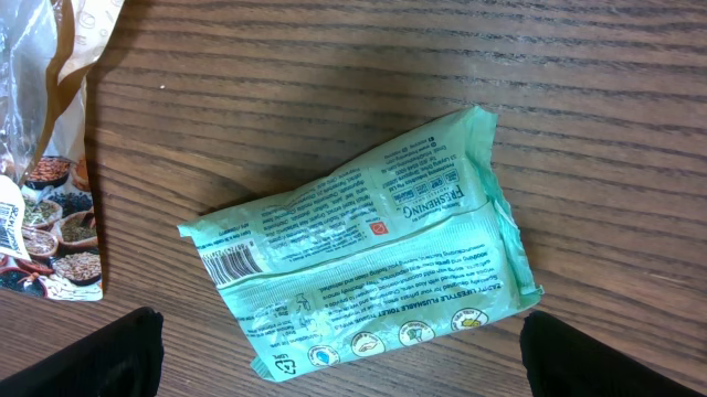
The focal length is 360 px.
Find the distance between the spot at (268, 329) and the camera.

0.140 m

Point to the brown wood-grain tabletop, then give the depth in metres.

(619, 131), 0.125 m

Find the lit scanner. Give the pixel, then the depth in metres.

Lit scanner not visible

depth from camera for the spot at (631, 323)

0.140 m

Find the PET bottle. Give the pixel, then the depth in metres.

Not in this picture

